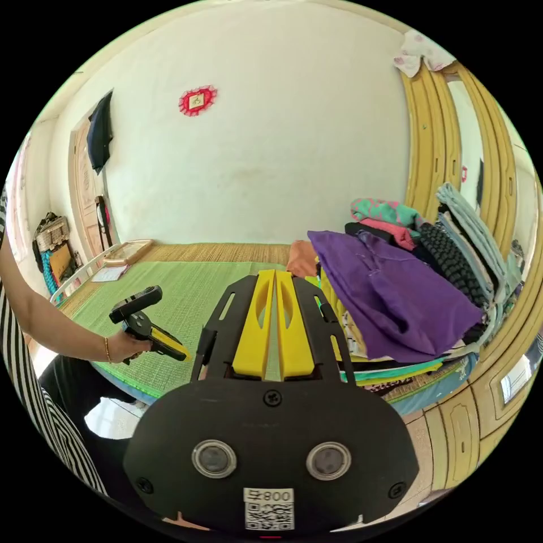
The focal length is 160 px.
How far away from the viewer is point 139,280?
2.565 feet

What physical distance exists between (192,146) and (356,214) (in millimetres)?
1221

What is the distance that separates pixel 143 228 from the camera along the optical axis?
1.15m

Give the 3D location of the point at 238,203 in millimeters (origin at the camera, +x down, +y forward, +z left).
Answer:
(-514, 1041, 250)

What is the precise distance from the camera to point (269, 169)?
910 millimetres

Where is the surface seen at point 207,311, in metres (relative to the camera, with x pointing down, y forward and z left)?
(0.146, 0.611, 0.273)

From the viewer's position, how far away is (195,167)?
895mm

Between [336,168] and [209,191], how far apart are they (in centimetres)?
89.7

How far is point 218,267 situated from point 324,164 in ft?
3.12

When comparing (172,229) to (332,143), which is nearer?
(332,143)

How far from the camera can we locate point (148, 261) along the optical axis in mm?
983

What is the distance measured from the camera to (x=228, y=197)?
1.02m

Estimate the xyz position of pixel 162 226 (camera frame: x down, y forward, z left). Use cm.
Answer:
(-43.0, 114.1, 96.7)

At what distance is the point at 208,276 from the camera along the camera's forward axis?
831 millimetres

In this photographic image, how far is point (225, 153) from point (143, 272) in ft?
3.17

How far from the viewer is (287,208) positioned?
3.447 ft

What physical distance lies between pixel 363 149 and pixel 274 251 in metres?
0.98

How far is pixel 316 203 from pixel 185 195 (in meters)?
0.97

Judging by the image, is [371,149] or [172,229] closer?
[371,149]

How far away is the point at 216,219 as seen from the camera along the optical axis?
1.11m

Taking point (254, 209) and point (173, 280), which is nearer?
point (173, 280)
